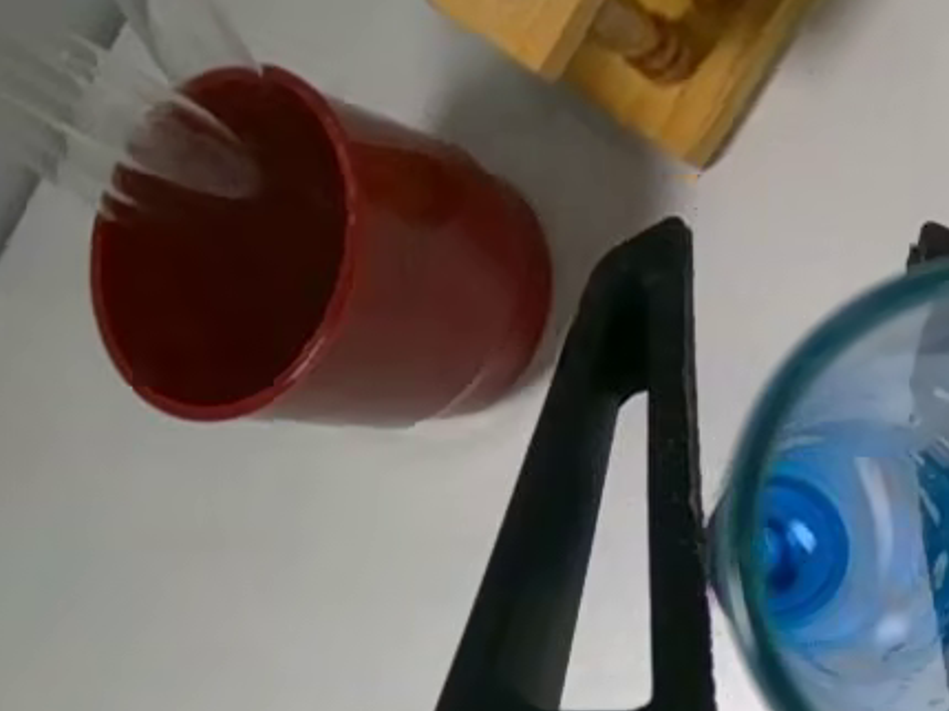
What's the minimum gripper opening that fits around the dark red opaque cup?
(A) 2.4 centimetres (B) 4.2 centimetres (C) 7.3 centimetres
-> (C) 7.3 centimetres
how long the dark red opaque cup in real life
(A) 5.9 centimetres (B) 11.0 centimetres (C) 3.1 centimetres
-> (B) 11.0 centimetres
